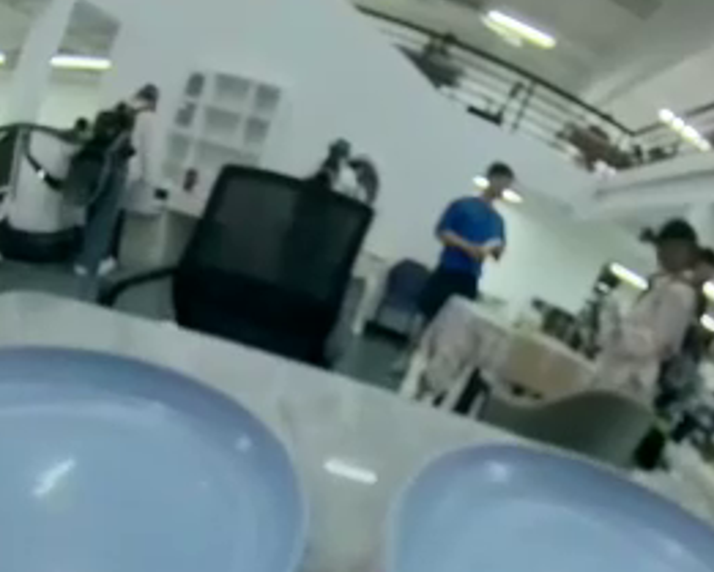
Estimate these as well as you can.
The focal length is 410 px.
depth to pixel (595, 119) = 5.76 metres
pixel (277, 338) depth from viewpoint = 1.17 metres
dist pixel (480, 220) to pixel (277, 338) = 2.04 metres
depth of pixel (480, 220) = 2.82 metres
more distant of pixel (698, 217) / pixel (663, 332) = Pixel (698, 217)
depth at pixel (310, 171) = 4.01 metres
